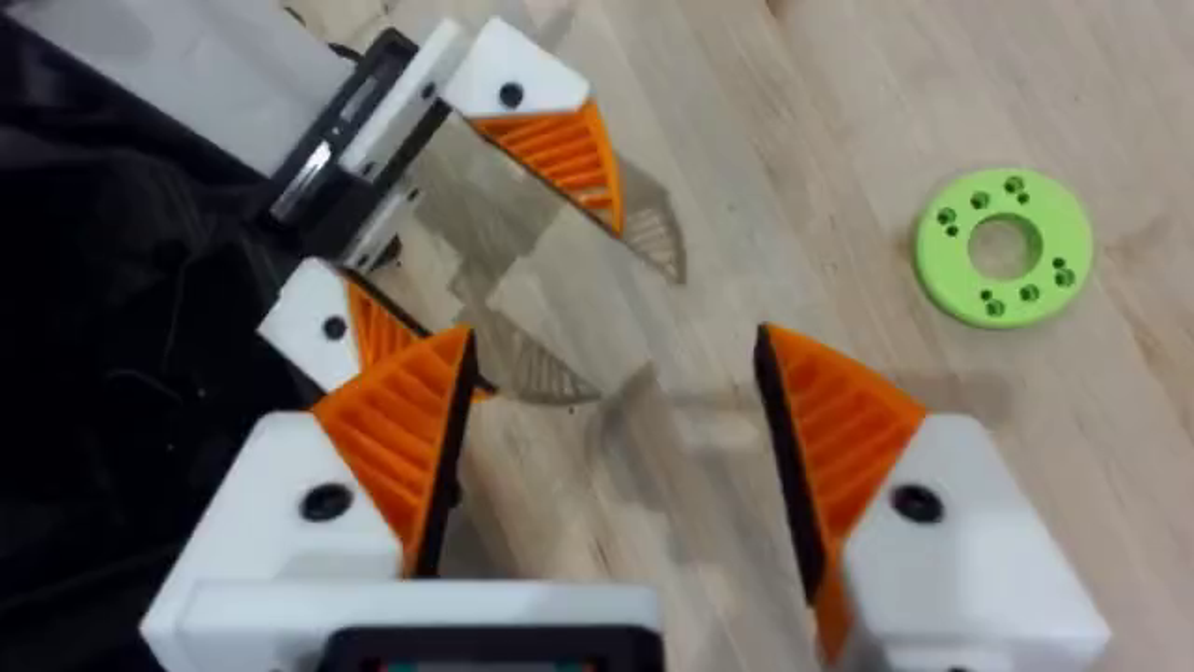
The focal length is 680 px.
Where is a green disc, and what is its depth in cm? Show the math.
Position in the image: (1010, 195)
Edges: (1003, 170), (1003, 327)
Apparent span = 327 - 170 = 157 px
True span ≈ 8.7 cm
Depth = focal length * true span / apparent span = 680 * 8.7 / 157 = 37.7 cm
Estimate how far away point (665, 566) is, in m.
0.432
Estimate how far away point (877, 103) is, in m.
0.414
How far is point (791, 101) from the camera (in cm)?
42.5
